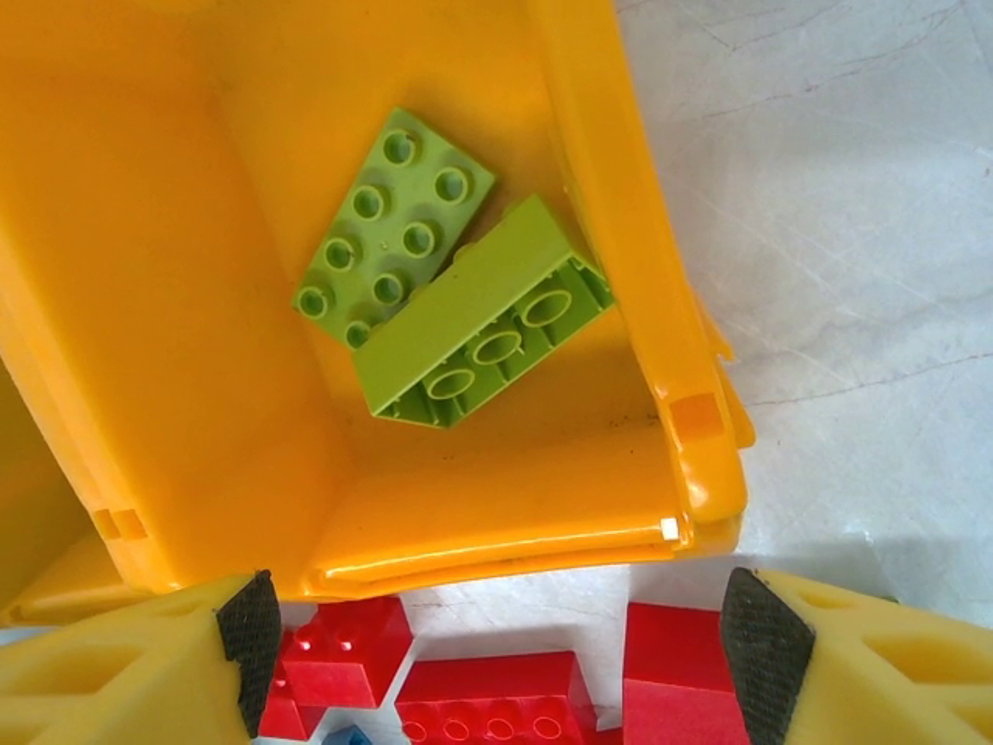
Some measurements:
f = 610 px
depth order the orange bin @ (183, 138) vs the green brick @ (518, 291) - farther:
the orange bin
